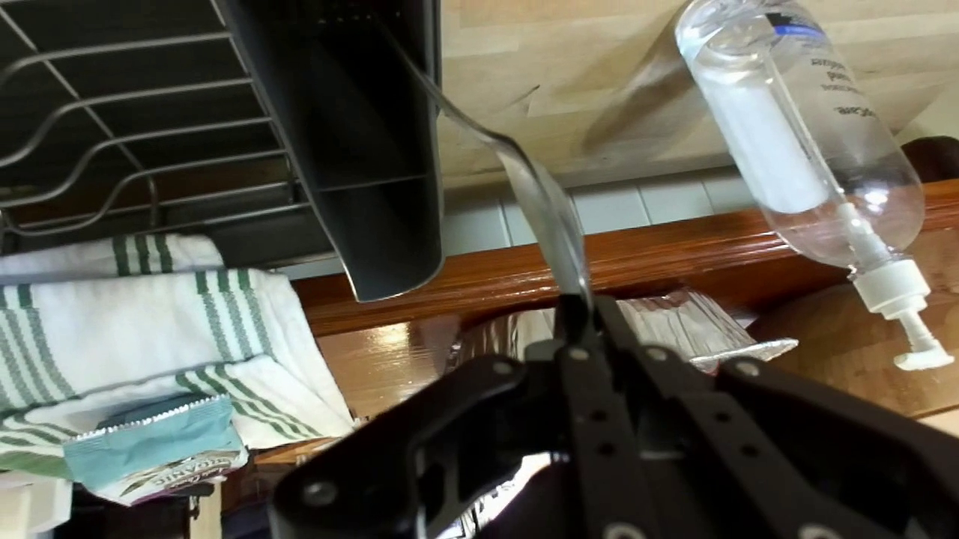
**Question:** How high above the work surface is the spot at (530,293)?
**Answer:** 15.2 centimeters

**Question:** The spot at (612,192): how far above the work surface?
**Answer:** 0.0 centimeters

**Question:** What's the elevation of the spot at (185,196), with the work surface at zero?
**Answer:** 6.1 centimeters

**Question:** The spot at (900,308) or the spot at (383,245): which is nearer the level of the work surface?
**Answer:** the spot at (383,245)

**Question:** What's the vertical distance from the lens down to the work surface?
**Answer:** 29.3 centimeters

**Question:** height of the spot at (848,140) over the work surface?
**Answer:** 13.3 centimeters

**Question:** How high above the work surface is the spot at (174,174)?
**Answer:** 5.3 centimeters

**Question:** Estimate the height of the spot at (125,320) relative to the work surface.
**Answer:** 13.9 centimeters

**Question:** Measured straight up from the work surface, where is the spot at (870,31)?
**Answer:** 0.0 centimeters

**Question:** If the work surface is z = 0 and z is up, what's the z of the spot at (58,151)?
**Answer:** 5.4 centimeters

